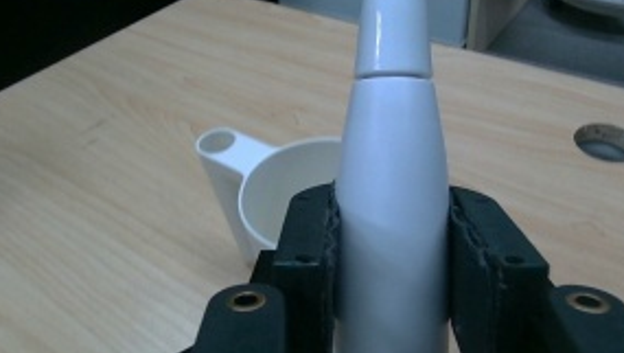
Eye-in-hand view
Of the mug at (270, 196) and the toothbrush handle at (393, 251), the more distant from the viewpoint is the mug.
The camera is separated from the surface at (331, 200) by 9.8 cm.
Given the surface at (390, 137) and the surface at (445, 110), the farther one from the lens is the surface at (445, 110).
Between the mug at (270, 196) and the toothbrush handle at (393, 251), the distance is 15.3 cm.
